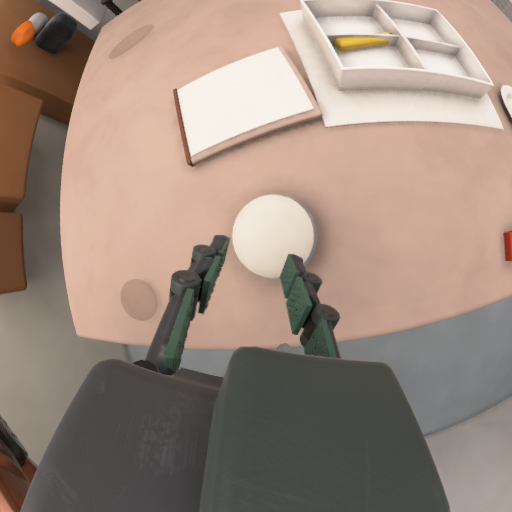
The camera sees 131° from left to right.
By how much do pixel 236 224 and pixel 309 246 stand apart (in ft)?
0.304

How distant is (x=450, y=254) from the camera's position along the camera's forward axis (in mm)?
249

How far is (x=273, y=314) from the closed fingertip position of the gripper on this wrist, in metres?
0.164

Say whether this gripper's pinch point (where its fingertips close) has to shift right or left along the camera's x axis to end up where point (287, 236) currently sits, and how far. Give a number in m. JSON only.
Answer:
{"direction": "right", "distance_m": 0.037}

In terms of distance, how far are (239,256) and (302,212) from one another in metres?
0.093

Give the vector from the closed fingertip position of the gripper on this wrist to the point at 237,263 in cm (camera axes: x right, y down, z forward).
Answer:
(-2.7, 0.1, 15.3)

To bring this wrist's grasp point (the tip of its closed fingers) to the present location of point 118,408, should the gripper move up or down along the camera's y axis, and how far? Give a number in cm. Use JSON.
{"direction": "down", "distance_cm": 2.0}

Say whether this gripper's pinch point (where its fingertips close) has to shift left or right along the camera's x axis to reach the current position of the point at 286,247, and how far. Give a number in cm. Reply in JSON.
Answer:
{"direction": "right", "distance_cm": 3.6}

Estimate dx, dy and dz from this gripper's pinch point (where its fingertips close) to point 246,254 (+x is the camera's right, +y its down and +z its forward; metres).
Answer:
(-0.011, -0.012, 0.097)

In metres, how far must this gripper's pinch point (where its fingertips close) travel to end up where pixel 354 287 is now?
0.182

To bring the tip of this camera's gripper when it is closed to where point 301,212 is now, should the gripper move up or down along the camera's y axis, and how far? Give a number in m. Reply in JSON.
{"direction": "up", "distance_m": 0.061}

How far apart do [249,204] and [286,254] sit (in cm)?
7.6

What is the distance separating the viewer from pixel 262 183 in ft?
1.020

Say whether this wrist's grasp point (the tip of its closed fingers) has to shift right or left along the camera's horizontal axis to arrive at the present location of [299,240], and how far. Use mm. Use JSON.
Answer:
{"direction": "right", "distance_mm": 50}

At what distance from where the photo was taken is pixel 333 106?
275 millimetres

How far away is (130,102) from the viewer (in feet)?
1.211

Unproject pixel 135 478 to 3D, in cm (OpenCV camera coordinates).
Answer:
(-2.0, 3.7, 2.0)

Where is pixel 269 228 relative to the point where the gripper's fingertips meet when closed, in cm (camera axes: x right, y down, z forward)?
(1.6, -4.2, 8.9)

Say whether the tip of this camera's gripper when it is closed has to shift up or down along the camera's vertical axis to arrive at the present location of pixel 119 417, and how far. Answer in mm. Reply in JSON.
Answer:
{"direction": "down", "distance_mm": 21}

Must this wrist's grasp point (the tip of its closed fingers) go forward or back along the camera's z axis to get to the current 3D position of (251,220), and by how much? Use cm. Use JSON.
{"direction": "forward", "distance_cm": 9.4}
